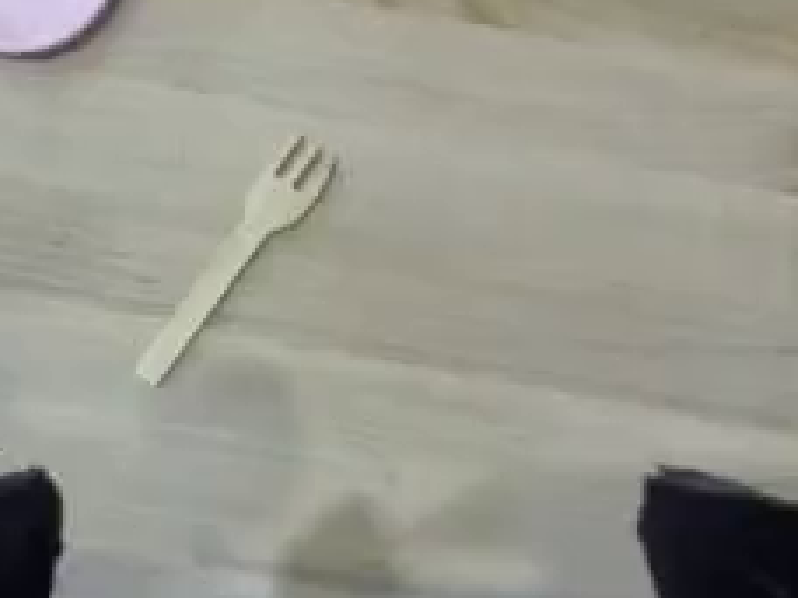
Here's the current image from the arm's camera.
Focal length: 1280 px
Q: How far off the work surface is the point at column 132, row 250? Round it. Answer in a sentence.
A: Its height is 0cm.
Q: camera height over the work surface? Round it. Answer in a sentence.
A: It's 49cm up.
